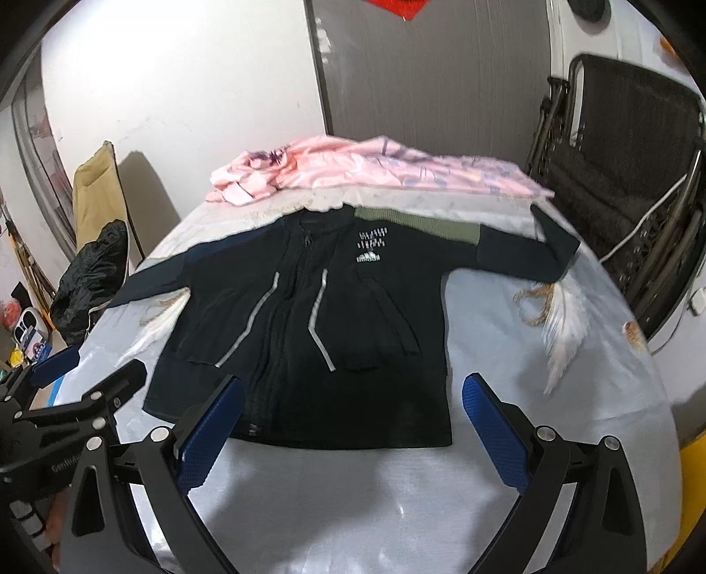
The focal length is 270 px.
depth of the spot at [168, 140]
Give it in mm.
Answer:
Around 785 millimetres.
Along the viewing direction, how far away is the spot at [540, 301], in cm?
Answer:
It's 30.3 centimetres away.
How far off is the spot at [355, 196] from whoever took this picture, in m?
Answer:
Maybe 0.583 metres.
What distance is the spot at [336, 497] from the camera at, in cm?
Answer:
Looks like 18.5 centimetres.
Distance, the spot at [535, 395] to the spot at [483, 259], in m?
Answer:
Around 0.210 metres, point to point.
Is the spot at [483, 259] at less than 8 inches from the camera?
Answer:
no
